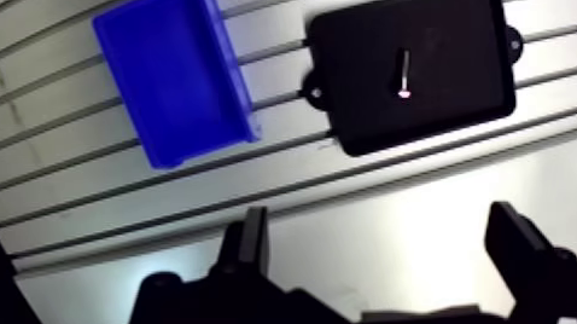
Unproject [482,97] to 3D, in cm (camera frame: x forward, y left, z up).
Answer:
(47.0, -21.0, 7.0)

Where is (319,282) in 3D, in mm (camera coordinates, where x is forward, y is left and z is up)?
(549, -37, -146)

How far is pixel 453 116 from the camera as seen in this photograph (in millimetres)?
479

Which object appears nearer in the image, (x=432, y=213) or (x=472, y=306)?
(x=432, y=213)

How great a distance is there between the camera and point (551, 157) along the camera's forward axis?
1.611 ft

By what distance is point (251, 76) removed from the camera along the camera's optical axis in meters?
0.466

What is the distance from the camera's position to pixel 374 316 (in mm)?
574

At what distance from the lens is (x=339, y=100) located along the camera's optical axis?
18.49 inches

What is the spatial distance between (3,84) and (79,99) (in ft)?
0.343

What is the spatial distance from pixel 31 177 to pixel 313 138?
34.7 centimetres

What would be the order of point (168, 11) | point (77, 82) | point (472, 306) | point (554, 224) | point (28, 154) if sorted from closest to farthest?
point (168, 11), point (77, 82), point (28, 154), point (554, 224), point (472, 306)

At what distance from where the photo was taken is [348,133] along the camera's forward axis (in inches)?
19.00

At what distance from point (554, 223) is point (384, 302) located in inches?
9.72

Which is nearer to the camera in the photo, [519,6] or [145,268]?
[519,6]

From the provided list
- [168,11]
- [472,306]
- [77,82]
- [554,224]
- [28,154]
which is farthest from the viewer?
[472,306]

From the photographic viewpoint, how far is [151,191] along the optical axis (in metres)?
0.513

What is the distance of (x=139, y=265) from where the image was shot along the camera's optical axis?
0.538m

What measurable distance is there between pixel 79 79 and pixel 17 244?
10.15 inches

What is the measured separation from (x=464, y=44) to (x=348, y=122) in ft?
0.490

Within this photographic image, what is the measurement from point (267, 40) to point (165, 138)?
14.3cm

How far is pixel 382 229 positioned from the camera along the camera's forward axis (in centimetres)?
52.5

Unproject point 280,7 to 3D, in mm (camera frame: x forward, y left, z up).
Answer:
(439, 8, 151)
